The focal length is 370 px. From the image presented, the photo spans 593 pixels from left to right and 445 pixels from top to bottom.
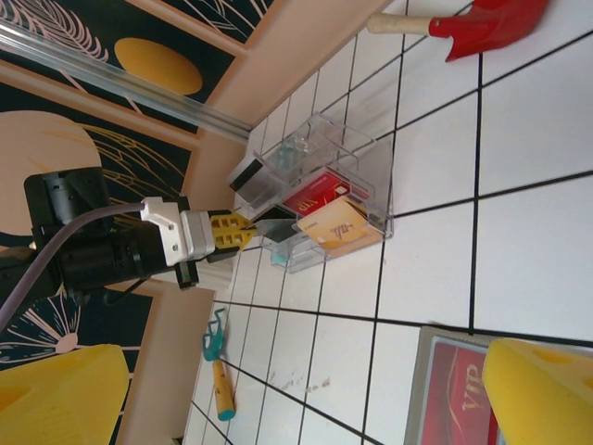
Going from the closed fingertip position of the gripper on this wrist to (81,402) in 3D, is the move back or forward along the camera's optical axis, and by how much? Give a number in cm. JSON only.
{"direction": "back", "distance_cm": 1.8}

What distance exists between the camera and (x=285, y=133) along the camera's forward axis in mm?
665

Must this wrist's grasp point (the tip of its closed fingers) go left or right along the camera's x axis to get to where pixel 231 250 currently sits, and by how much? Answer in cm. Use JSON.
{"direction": "left", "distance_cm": 7.5}

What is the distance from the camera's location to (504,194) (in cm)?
26.4

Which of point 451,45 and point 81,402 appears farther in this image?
point 451,45

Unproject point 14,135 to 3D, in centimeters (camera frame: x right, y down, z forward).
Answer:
(-54.7, -17.6, 70.3)

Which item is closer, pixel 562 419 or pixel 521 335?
pixel 562 419

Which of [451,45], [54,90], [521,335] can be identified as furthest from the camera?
[54,90]

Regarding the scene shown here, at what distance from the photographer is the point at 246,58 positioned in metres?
0.68

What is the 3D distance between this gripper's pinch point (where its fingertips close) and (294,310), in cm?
39.0

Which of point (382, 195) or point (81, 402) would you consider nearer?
point (81, 402)

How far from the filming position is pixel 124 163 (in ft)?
2.61

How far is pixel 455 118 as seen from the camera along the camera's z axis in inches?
12.68

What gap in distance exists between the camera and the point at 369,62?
475 millimetres

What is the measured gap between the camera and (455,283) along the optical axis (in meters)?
0.28

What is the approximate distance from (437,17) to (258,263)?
42.7cm

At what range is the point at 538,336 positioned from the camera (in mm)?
218

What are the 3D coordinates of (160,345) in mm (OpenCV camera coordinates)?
(-288, 253, 774)

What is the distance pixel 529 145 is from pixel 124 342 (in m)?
0.77

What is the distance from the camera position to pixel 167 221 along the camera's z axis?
1.084ft

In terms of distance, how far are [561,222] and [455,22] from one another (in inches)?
8.56

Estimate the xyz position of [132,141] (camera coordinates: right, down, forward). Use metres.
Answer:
(-0.365, -0.189, 0.810)

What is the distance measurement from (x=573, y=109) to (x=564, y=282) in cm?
11.3

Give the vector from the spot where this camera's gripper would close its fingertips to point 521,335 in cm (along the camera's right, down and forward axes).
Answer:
(13.9, 3.4, 13.4)

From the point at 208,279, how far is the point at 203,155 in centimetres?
33.8

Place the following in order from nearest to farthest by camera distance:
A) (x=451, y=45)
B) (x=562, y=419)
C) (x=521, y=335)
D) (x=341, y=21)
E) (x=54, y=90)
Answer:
(x=562, y=419)
(x=521, y=335)
(x=451, y=45)
(x=341, y=21)
(x=54, y=90)

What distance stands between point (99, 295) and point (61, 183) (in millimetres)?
462
